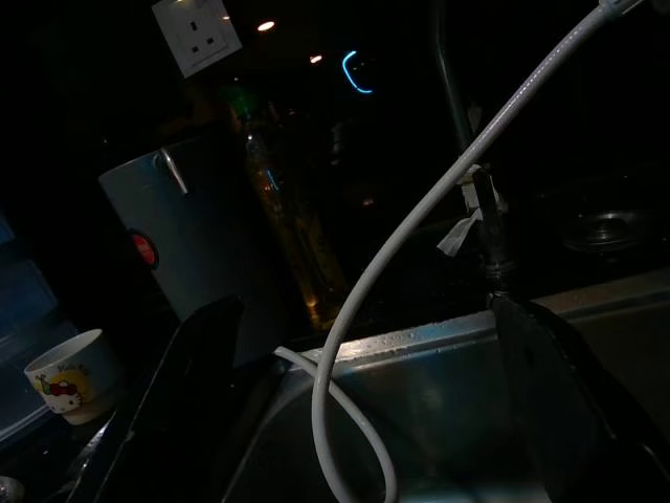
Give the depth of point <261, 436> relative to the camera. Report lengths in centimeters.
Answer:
39.7
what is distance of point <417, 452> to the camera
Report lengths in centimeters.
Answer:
41.4
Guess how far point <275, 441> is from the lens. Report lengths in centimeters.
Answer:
40.5
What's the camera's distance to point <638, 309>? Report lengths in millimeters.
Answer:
366
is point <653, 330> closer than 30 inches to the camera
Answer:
yes
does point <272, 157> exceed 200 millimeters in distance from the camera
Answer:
yes
